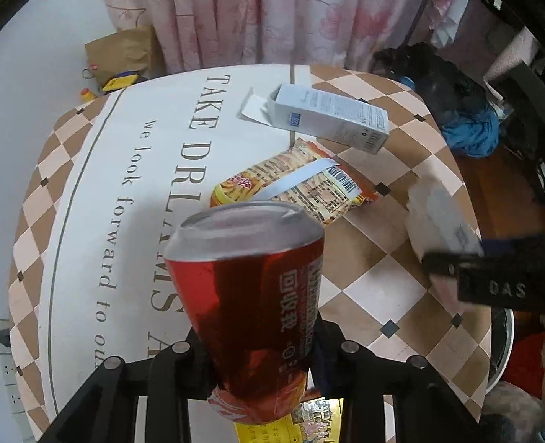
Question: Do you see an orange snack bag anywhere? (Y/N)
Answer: Y

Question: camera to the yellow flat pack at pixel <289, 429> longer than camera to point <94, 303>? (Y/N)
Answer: N

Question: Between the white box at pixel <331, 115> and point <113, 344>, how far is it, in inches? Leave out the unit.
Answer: 10.3

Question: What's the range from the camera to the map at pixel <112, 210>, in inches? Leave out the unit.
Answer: not in this picture

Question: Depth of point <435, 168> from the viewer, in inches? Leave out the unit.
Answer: 8.3

